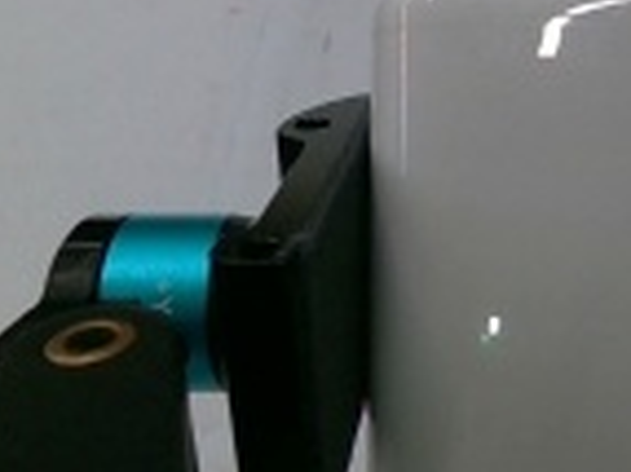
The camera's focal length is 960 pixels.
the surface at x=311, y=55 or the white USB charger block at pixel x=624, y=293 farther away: the surface at x=311, y=55
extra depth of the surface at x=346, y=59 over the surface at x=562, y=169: 23.5 centimetres
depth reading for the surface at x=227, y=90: 32.8 centimetres
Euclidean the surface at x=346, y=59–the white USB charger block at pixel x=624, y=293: 24.5 centimetres
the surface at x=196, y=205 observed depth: 32.0 centimetres
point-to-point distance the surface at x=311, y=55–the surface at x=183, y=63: 4.7 centimetres
